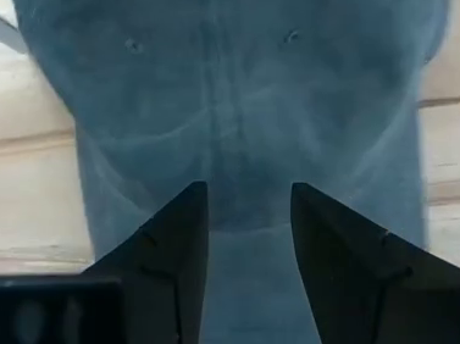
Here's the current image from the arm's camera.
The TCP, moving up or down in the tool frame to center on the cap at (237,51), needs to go 28 millimeters up.
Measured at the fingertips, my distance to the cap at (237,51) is 81 millimeters.
